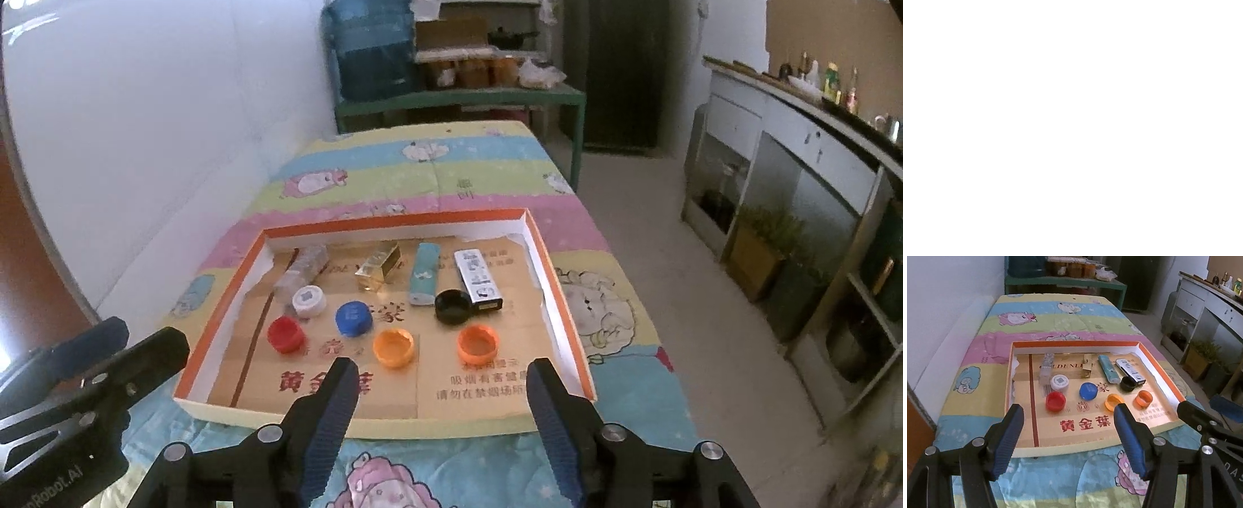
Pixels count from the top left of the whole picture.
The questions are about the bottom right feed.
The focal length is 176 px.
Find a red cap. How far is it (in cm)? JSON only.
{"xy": [1055, 401], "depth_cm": 26.0}
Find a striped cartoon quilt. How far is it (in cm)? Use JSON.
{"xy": [1055, 321], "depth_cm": 51.6}
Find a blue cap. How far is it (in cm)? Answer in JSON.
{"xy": [1088, 390], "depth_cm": 28.0}
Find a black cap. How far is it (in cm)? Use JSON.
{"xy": [1128, 383], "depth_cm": 31.6}
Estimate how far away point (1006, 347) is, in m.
0.383
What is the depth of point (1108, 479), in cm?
18.2
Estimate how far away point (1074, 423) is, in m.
0.247
